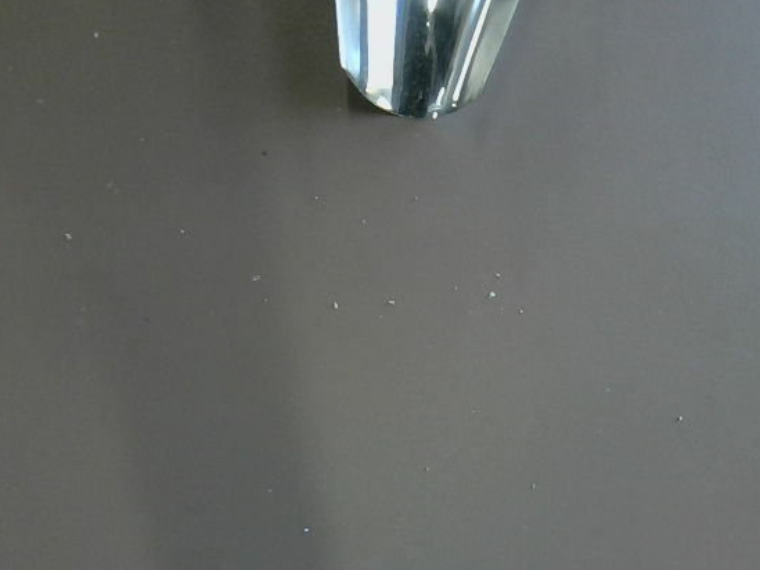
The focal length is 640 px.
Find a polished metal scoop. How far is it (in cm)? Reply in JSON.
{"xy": [420, 53], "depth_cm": 30.3}
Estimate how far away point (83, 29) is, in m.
0.31
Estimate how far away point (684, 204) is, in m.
0.33
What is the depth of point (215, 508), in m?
0.34
